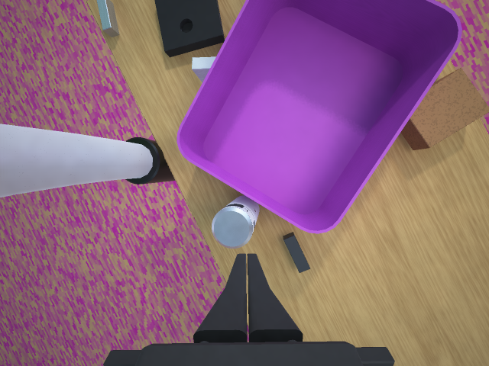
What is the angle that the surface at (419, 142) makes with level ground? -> about 90 degrees
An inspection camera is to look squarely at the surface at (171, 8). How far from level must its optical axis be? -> about 90 degrees
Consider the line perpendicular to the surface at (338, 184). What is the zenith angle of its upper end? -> about 89 degrees
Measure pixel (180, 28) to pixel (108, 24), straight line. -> about 14cm
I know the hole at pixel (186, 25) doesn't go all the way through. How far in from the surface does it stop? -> about 1cm
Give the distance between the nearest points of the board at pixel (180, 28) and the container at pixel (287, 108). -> about 5cm
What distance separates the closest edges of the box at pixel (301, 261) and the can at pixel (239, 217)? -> about 6cm
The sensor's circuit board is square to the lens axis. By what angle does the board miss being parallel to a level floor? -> about 8 degrees
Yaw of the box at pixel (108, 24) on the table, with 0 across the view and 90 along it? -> about 79 degrees
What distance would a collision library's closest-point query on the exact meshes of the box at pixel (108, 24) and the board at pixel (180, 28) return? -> about 9cm
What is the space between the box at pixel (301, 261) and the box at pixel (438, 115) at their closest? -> about 24cm
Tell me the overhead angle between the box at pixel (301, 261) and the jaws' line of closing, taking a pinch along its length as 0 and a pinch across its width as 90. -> about 65 degrees
